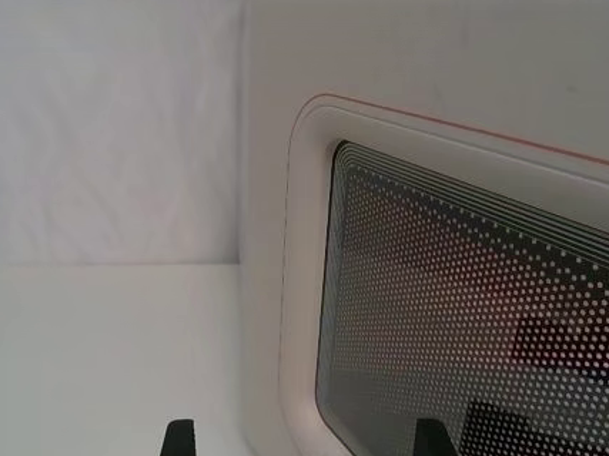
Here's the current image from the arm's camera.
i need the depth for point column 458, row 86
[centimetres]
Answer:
15.0
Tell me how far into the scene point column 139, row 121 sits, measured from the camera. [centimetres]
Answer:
51.6
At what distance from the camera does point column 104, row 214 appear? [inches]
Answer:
21.5
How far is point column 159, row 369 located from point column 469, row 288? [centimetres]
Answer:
30.6
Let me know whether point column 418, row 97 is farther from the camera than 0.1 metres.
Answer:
yes
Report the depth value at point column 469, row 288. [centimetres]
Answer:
16.8
